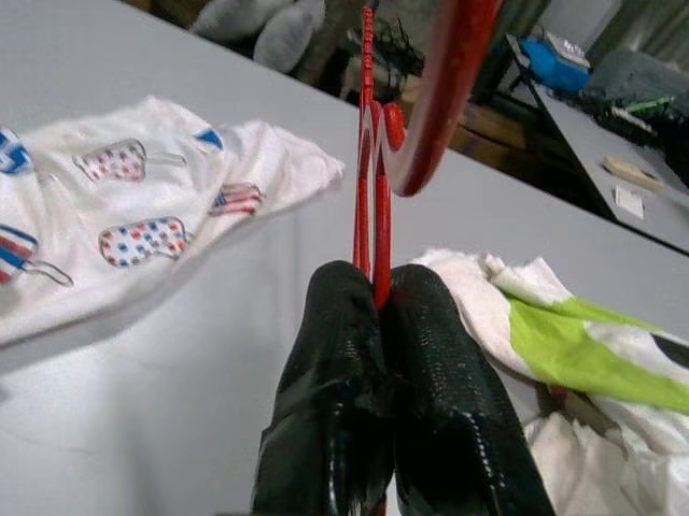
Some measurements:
Point (211,17) lies at roughly 119 cm from the camera.
The z-distance from the camera to point (505,294) is 39 cm.
Of point (580,339) and point (430,272), the camera is farther from point (580,339).
